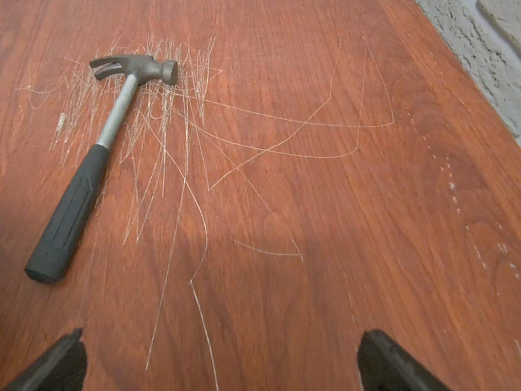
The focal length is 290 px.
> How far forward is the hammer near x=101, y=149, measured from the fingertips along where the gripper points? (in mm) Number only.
102
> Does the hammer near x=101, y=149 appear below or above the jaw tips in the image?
above
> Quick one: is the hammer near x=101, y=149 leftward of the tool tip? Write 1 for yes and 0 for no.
1
